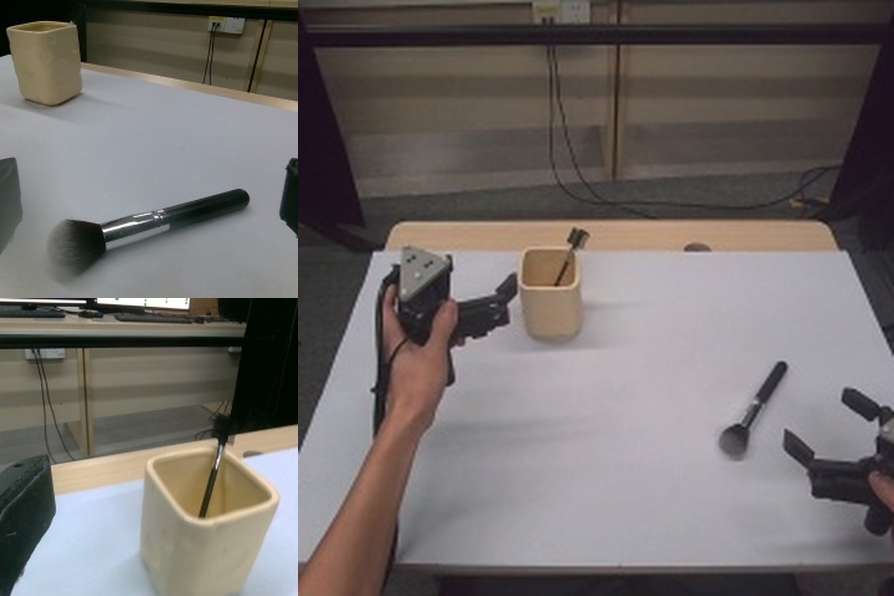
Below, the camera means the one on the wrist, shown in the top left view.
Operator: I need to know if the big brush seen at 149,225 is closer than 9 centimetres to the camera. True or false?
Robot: false
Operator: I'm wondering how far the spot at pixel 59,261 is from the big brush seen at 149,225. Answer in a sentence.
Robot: It comes to 6.8 centimetres.
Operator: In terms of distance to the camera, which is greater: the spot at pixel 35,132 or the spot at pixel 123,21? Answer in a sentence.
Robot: The spot at pixel 123,21 is more distant.
